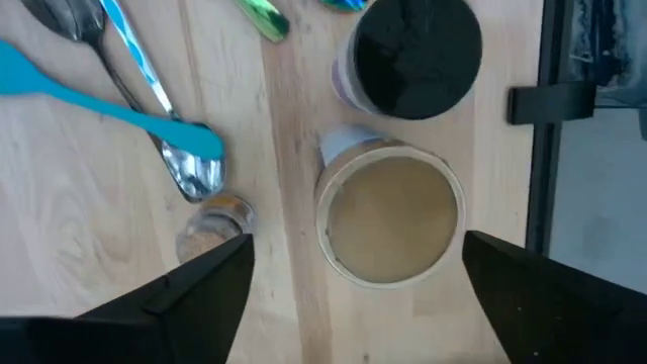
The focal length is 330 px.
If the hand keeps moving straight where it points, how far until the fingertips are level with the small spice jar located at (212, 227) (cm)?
6.8 cm
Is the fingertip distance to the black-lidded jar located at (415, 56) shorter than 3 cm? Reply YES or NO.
NO
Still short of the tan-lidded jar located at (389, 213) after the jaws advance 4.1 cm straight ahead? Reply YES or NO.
NO
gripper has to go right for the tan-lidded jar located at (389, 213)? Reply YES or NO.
YES
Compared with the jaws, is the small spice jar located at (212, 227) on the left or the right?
left
